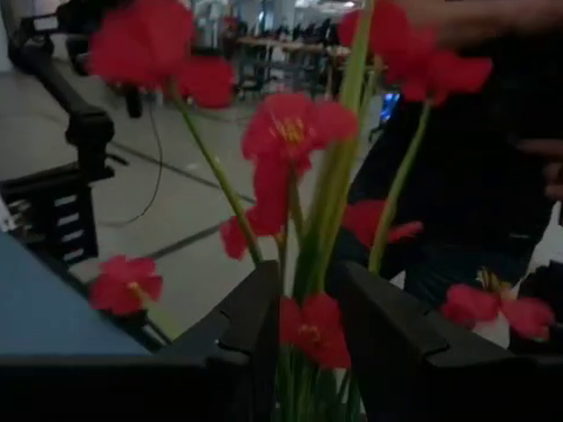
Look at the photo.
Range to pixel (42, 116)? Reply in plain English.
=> The camera is separated from pixel (42, 116) by 3.948 m.
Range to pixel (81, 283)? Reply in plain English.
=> The camera is separated from pixel (81, 283) by 0.544 m.
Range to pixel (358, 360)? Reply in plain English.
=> The camera is separated from pixel (358, 360) by 0.087 m.
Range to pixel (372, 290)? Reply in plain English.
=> The camera is separated from pixel (372, 290) by 0.084 m.
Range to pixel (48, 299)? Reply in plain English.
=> The camera is separated from pixel (48, 299) by 0.503 m.
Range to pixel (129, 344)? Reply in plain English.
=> The camera is separated from pixel (129, 344) by 0.454 m.
